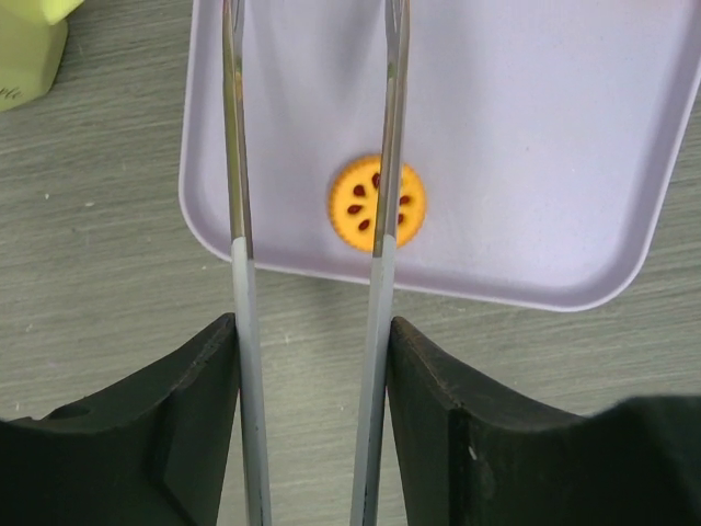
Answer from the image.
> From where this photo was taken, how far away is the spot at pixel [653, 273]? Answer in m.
0.247
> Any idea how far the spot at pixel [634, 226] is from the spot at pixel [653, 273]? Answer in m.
0.030
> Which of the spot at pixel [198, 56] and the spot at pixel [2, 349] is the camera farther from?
spot at pixel [2, 349]
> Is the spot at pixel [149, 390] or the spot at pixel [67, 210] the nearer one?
spot at pixel [149, 390]
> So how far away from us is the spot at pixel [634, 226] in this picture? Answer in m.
0.236
